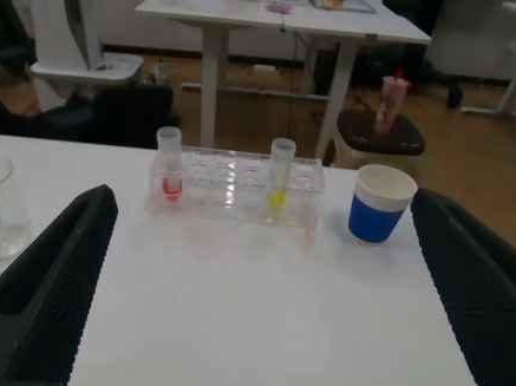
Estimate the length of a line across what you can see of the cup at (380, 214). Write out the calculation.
True span ≈ 10.1 cm
Endpoints: (376, 242), (389, 168)
Span in the image = sqrt((389 - 376)^2 + (242 - 168)^2) = 75 px
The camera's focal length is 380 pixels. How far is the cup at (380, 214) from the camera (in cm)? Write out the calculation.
Distance = focal length * true span / span in the image = 380 * 10.1 / 75 = 51.2 cm
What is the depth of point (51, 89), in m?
2.13
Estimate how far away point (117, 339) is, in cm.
39.7
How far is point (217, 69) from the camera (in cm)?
172.8
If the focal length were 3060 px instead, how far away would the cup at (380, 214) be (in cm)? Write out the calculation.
Distance = focal length * true span / span in the image = 3060 * 10.1 / 75 = 412.1 cm
